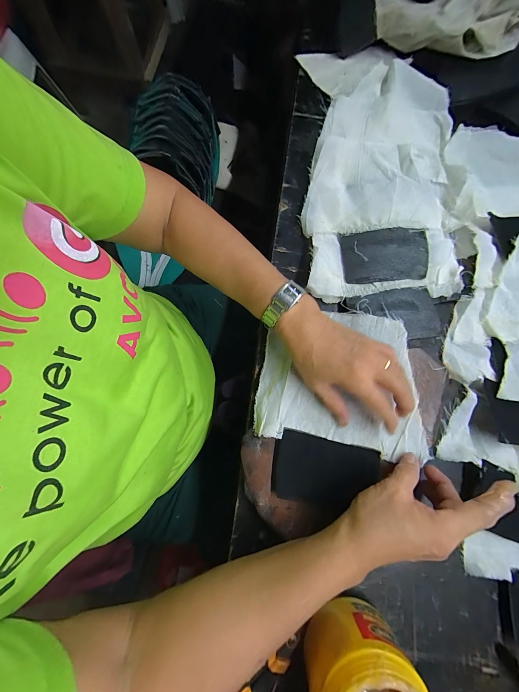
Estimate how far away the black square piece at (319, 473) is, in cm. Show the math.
Opposite edges: (273, 452), (380, 478)
Actual size ≈ 12.0 cm
Apparent size = √((380 − 273)² + (478 − 452)²) = 110 px
Focal length ≈ 260 px
Distance from the camera = focal length × actual size / apparent size = 260 × 12.0 / 110 = 28.4 cm
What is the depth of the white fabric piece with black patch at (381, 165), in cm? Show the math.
Opposite edges: (379, 63), (393, 289)
Actual size ≈ 31.9 cm
Apparent size = √((393 − 379)² + (289 − 63)²) = 226 px
Distance from the camera = focal length × actual size / apparent size = 260 × 31.9 / 226 = 36.7 cm
